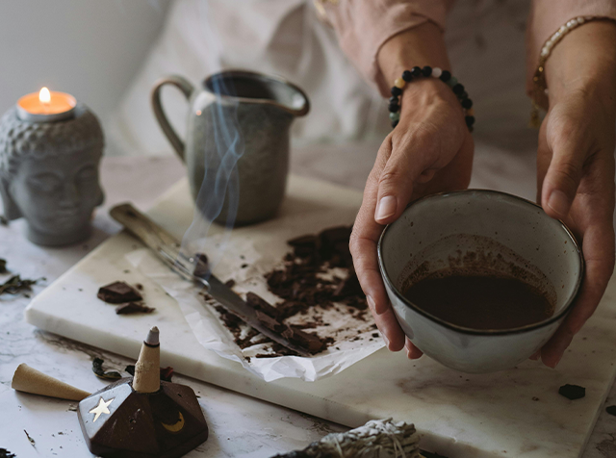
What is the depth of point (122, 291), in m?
0.548
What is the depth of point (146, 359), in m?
0.447
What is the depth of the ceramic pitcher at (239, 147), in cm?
62.5
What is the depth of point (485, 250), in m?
0.491
